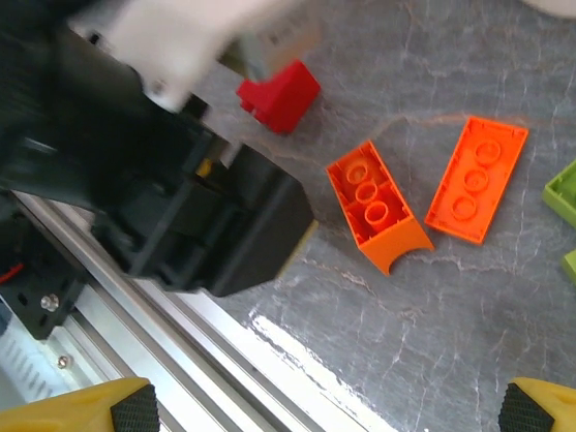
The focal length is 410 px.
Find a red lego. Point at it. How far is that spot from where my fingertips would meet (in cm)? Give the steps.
Where the fingertips would meet: pixel (328, 396), depth ≈ 9.3 cm
Red lego: pixel (279, 100), depth ≈ 25.1 cm
Forward = object depth - fingertip depth = 25.1 - 9.3 = 15.8 cm
Right of the fingertips ≈ -3.0 cm
Down from the fingertips ≈ -12.5 cm
Distance = √(forward² + right² + down²) = √(15.8² + (-3.0)² + (-12.5)²) = 20.4 cm
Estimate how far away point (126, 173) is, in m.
0.142
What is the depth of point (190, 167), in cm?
13.7
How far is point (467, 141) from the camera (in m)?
0.220
